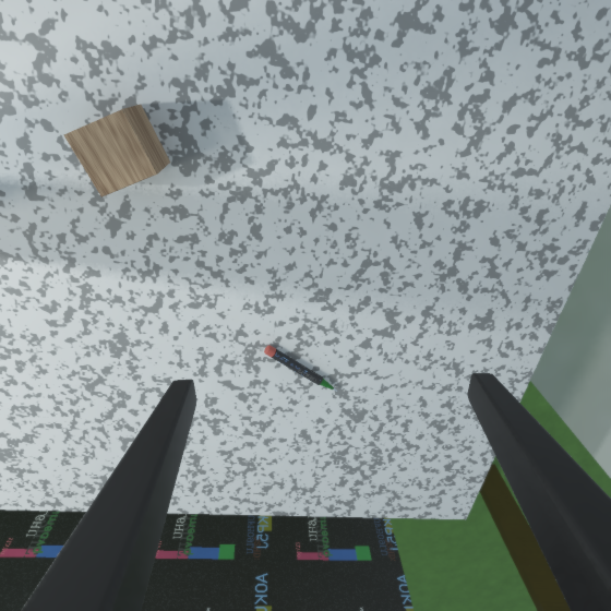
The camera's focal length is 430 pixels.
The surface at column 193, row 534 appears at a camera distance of 793 mm.
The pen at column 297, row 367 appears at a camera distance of 413 mm.
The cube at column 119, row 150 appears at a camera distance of 279 mm.
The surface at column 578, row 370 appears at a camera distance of 748 mm.
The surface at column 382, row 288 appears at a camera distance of 388 mm.
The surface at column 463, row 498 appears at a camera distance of 535 mm.
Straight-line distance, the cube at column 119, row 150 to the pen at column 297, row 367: 236 mm.
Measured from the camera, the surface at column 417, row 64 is 304 mm away.
